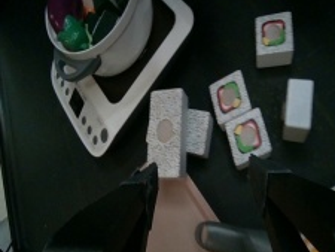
**depth check: the plain white block at 298,107 vs the white tray at 142,66, which is farther
A. the plain white block B. the white tray**
B

**What would you say the width of the plain white block at 298,107 is?**
2.5 centimeters.

**I want to know how far the rice at 167,135 is from the camera.
A. 48.5 centimeters B. 6.7 centimeters C. 25.0 centimeters D. 12.9 centimeters**
C

